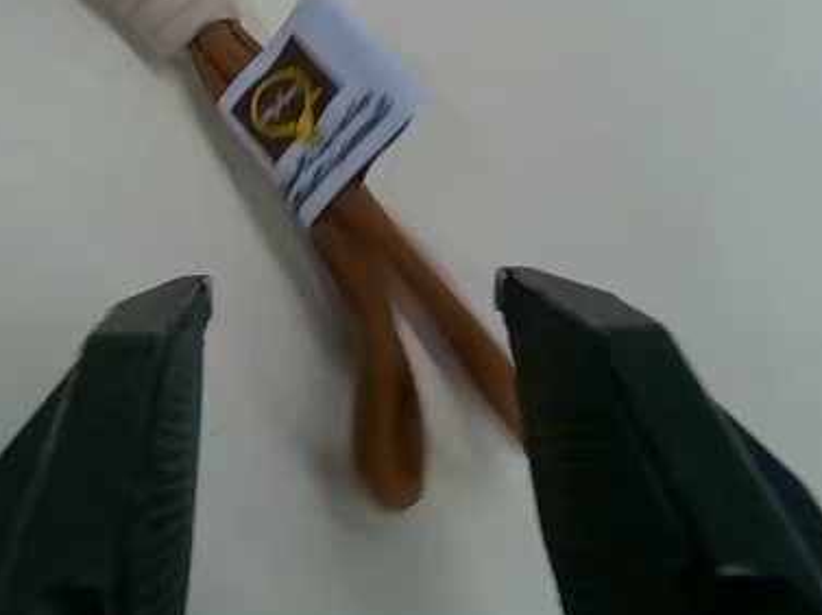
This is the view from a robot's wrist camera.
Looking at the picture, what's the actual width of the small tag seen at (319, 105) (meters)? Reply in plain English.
For the small tag seen at (319, 105), the width is 0.027 m.
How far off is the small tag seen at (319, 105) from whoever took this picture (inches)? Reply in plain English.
The z-distance from the camera to the small tag seen at (319, 105) is 5.3 in.
